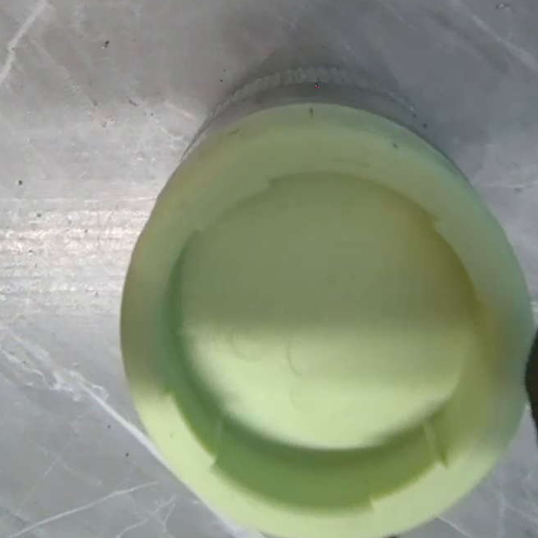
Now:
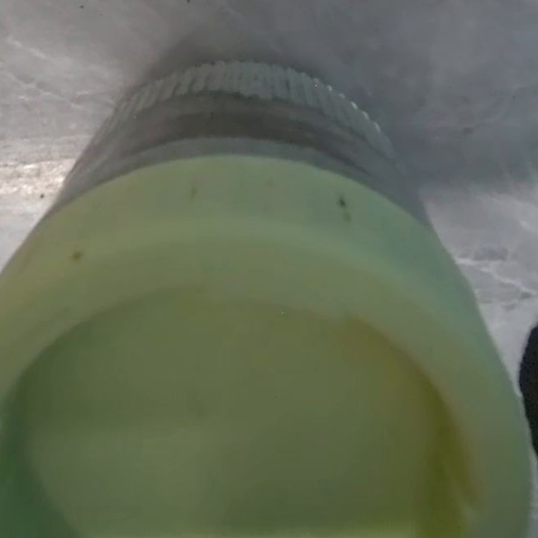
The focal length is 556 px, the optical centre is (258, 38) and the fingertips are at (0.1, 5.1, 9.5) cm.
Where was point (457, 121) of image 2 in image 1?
[509, 182]
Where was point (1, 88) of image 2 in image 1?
[156, 139]
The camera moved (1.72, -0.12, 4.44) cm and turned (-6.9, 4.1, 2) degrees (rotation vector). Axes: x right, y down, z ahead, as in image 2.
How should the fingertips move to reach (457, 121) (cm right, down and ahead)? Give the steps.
Same point in image 1: (509, 182)
Lens distortion: small, but non-square pixels can throw off triangulation
Depth by eye ≈ 13.7 cm
Right of the camera = (x - centre x) * depth / focal length = (457 - 258) * 13.7 / 556 = 4.9 cm
Down from the camera = (y - centre y) * depth / focal length = (121 - 38) * 13.7 / 556 = 2.0 cm
Offset = (right, down, depth) - fingertips = (4.9, 2.0, 13.7) - (0.1, 5.1, 9.5) = (4.8, -3.1, 4.2) cm
Would closing now pinch that exact spot? no
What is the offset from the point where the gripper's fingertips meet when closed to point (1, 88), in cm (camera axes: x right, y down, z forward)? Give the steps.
Same point in image 1: (156, 139)
Lens distortion: small
Without the rotation = (156, 139) rotated by (6.9, -4.1, -2) degrees = (119, 76)
Shift in x = 119 - 1 = 118 px
Pixels from centre = 119 - 258 = -139 px
Depth = (focal length * move right - pixels from centre * move ahead) / shift = (556 * 1.72 - (-139) * 4.44) / 118 = (956.32 - (-617.16)) / 118 = 1573.48 / 118 = 13.3 cm
Right of the camera = (x - centre x) * depth / focal length = (1 - 258) * 13.3 / 556 = -6.1 cm
Down from the camera = (y - centre y) * depth / focal length = (88 - 38) * 13.3 / 556 = 1.2 cm
Offset = (right, down, depth) - fingertips = (-6.1, 1.2, 13.3) - (0.1, 5.1, 9.5) = (-6.2, -3.9, 3.8) cm
Would closing now pinch that exact spot? no
